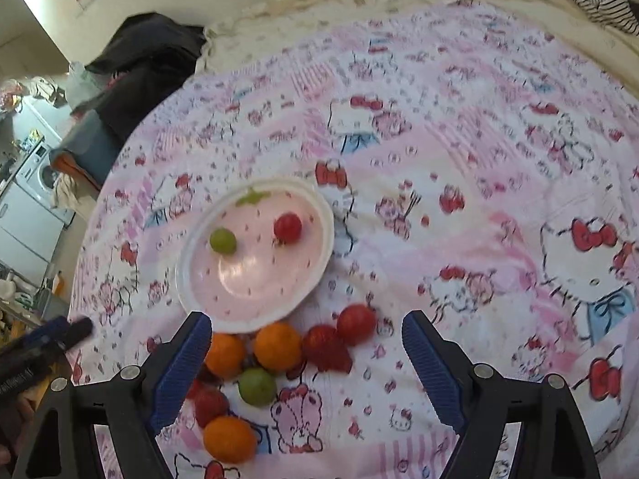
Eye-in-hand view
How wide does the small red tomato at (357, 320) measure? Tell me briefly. To grasp the small red tomato at (357, 320), the gripper must open about 3.3 centimetres.
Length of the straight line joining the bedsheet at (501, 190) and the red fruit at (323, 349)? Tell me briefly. The distance separating the bedsheet at (501, 190) and the red fruit at (323, 349) is roughly 22.4 centimetres.
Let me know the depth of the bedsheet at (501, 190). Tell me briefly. Relative to the camera, the bedsheet at (501, 190) sits at a depth of 22.5 centimetres.
